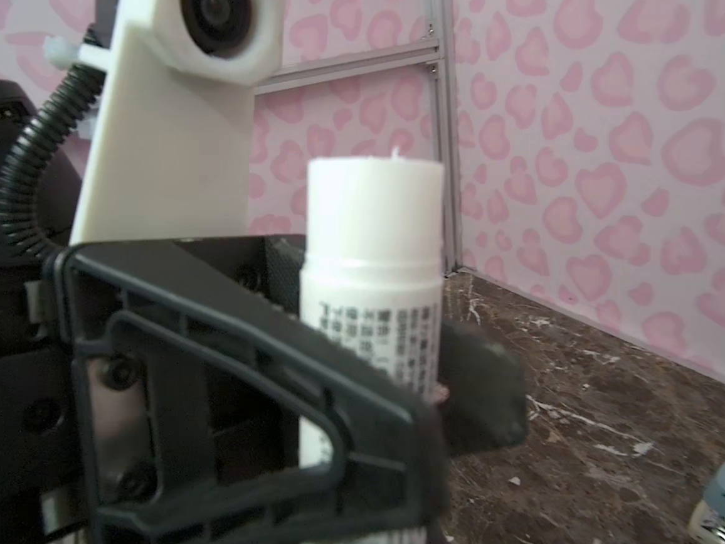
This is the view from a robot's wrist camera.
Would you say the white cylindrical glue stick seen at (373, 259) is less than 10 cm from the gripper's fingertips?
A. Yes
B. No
A. Yes

